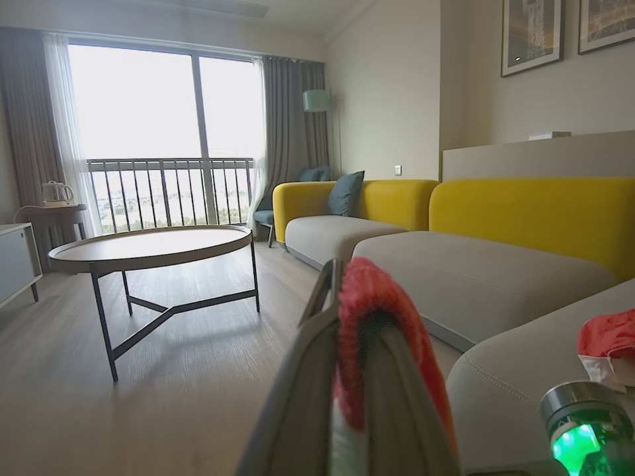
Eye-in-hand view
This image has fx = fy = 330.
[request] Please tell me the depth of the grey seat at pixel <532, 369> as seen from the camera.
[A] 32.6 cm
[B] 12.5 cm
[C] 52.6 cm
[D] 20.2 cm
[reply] C
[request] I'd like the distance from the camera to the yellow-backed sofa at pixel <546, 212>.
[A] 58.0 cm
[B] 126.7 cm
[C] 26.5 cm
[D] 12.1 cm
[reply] B
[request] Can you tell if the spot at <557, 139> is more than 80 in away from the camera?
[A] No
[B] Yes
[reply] A
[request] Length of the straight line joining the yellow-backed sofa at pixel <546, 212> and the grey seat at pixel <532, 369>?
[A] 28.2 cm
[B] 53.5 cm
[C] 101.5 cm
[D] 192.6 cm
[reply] C
